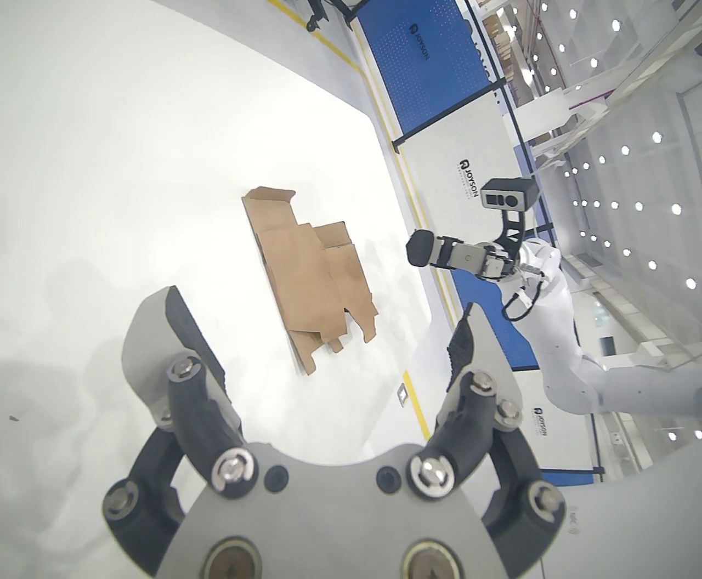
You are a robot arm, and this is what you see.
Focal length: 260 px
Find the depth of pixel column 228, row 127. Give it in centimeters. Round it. Roughly 30 centimeters.
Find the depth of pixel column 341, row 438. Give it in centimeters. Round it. Roughly 35 centimeters.
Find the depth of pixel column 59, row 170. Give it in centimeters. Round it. Roughly 16 centimeters.
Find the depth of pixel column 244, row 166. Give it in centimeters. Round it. Roughly 31 centimeters.
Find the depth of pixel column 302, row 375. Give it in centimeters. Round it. Roughly 31 centimeters.
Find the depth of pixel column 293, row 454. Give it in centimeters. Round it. Roughly 27 centimeters.
